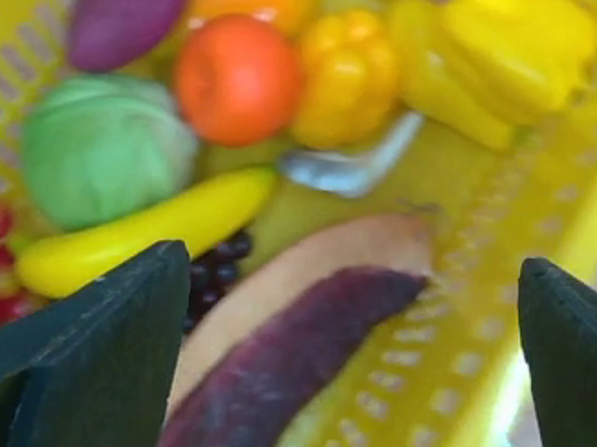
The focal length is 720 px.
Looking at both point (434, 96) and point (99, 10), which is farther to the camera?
point (434, 96)

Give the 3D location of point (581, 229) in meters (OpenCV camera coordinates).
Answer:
(0.096, 0.002, 0.237)

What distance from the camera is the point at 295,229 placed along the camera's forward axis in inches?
18.24

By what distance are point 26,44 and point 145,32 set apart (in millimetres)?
66

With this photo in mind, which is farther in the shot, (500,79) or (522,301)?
(500,79)

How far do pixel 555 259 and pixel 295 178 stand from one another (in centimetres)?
21.9

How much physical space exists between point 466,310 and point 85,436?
233 millimetres

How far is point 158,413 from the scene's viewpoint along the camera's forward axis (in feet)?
0.448

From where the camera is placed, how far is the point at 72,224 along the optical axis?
16.20 inches

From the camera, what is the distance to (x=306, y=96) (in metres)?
0.417

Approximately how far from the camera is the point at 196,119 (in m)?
0.415

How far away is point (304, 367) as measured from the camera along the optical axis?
16.84 inches

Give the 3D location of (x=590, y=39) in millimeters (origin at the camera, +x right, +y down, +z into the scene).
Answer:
(158, -99, 369)

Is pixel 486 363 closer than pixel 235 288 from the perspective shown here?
Yes

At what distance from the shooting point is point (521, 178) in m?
0.369

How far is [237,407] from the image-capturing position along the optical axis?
1.362 feet

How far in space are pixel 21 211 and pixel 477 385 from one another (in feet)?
1.074

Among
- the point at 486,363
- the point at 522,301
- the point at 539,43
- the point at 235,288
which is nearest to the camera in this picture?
the point at 522,301

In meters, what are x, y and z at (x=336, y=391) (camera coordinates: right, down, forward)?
(0.023, 0.100, 0.439)

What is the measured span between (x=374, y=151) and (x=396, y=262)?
0.073 metres

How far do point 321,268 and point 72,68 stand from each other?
0.642 ft

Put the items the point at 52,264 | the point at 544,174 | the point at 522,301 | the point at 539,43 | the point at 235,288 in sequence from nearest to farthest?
the point at 522,301 < the point at 544,174 < the point at 539,43 < the point at 52,264 < the point at 235,288

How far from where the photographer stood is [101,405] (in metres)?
0.106
